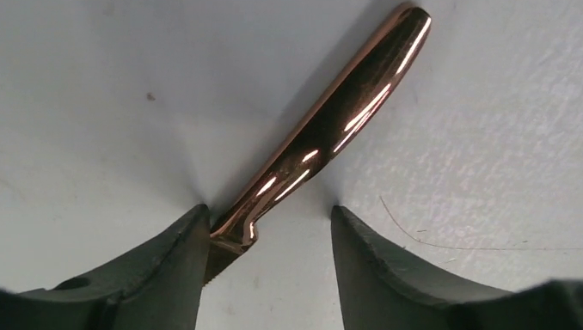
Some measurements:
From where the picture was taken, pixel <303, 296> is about 0.193m away.
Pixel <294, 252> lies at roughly 0.169m from the camera.
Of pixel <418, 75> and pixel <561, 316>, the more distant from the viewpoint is pixel <418, 75>.
